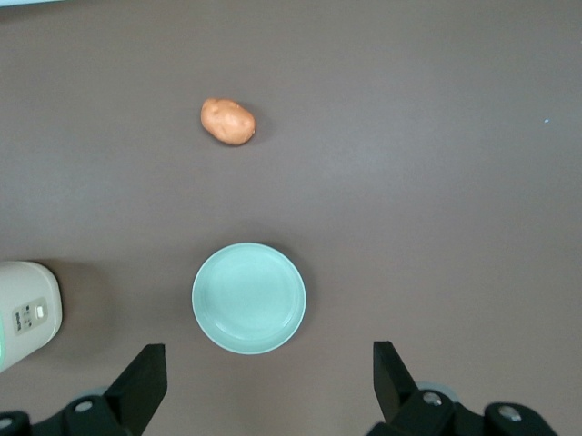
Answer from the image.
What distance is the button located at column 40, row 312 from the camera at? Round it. Approximately 0.56 m.
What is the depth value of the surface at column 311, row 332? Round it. That's 0.64 m.
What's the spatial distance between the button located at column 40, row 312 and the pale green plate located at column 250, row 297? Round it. roughly 0.34 m
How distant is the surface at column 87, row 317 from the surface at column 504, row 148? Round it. About 0.81 m.
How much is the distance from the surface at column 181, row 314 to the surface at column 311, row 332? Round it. I get 0.24 m.
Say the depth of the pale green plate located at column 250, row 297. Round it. It's about 0.63 m away.
